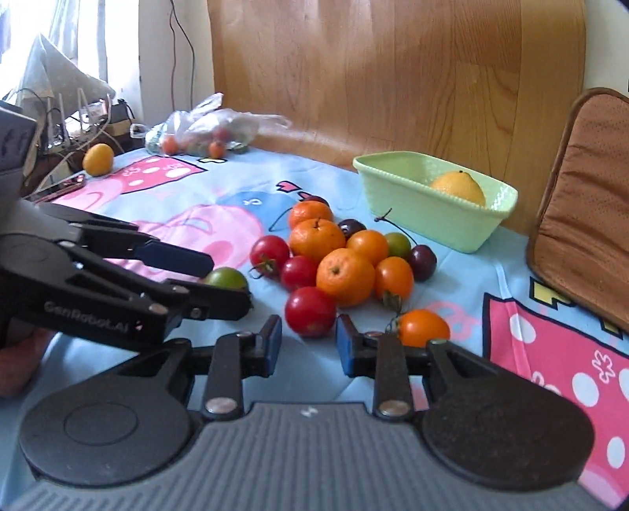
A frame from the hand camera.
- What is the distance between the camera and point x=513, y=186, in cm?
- Its depth is about 32.1 centimeters.
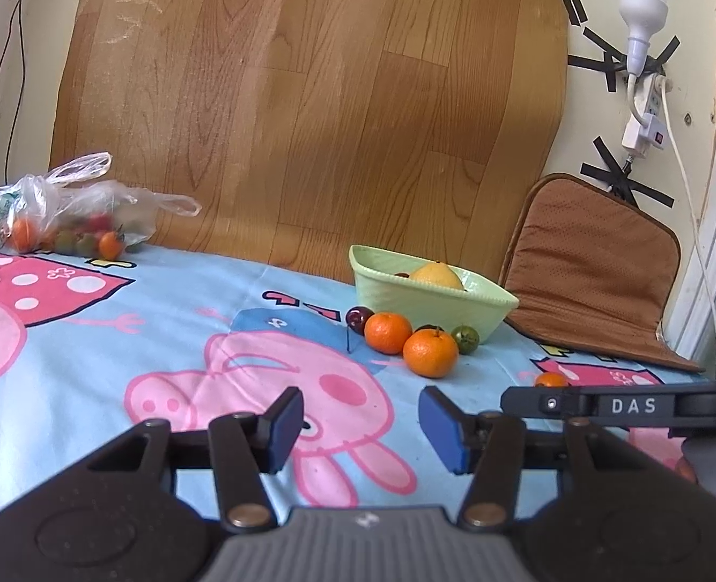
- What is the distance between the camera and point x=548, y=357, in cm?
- Its depth is about 38.6 centimeters.
